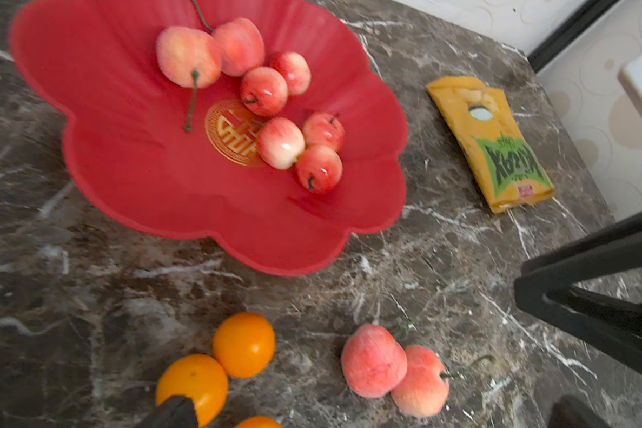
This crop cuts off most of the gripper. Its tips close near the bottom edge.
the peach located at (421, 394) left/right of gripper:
Right.
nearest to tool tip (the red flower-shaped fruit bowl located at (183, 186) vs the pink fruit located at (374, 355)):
The pink fruit.
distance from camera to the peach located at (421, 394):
0.238 metres.
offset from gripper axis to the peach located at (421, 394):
Right by 0.033 metres and down by 0.120 metres.
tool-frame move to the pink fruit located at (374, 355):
Right by 0.002 metres, down by 0.092 metres and forward by 0.103 metres.
